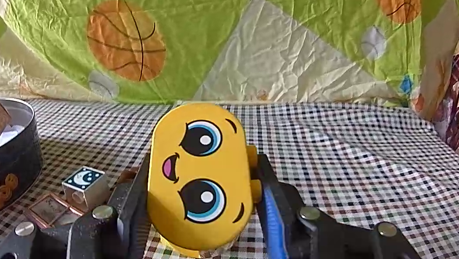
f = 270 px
Prompt: I'm about to grab the yellow face block. How wide is it?
Response: 3.8 cm

